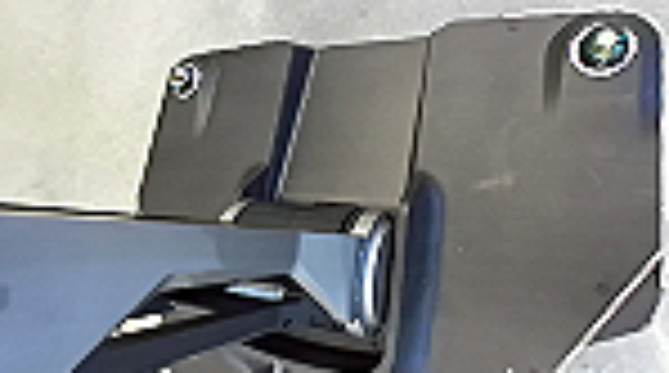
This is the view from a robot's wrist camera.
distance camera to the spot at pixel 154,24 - 106.0 cm
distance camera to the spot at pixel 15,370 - 14.9 cm
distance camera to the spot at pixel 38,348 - 15.5 cm
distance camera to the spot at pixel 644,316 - 34.6 cm
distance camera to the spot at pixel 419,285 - 38.7 cm
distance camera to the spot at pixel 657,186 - 34.8 cm
